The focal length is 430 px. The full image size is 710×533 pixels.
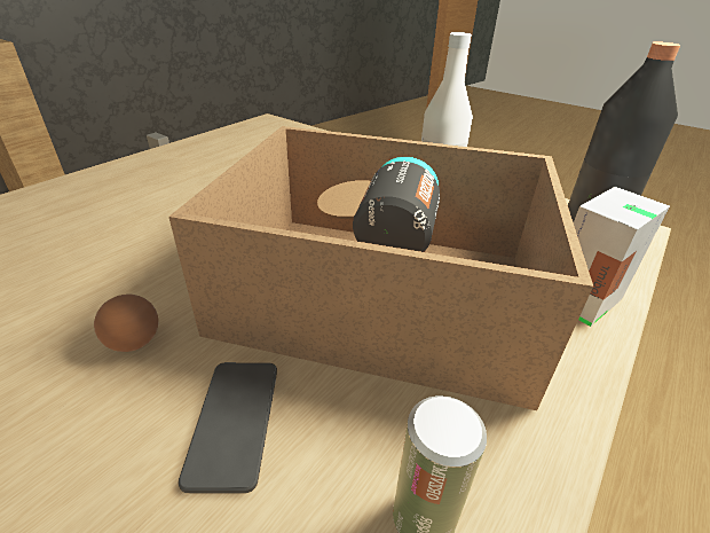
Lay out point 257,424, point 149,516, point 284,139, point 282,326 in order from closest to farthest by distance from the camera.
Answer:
point 149,516, point 257,424, point 282,326, point 284,139

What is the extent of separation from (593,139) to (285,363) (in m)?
0.519

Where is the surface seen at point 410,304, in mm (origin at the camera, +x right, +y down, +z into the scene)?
(54, 37, 417)

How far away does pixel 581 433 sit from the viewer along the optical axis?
0.436 m

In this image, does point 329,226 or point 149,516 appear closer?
point 149,516

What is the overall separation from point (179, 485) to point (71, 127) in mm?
2633

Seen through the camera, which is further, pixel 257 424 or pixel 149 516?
pixel 257 424

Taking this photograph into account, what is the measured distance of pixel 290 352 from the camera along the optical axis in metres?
0.504

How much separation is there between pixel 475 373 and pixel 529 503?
12.3cm

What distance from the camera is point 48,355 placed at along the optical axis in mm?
499

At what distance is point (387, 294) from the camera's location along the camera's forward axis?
0.417 m

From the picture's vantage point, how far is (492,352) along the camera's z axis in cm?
42.6

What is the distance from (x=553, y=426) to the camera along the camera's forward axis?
44.2cm

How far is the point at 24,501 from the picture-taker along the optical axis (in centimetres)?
36.8

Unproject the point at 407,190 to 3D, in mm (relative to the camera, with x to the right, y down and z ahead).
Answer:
(53, -77, 434)

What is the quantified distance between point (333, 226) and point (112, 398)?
416mm

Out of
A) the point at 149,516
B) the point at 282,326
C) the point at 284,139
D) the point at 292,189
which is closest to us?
the point at 149,516

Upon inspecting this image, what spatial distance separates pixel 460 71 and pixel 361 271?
401 millimetres

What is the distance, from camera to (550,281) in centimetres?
36.4

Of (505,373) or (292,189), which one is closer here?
(505,373)

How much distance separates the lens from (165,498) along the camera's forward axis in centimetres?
37.4

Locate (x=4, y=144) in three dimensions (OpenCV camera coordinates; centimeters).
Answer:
(-163.0, -56.4, 197.4)

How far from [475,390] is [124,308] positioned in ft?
1.301
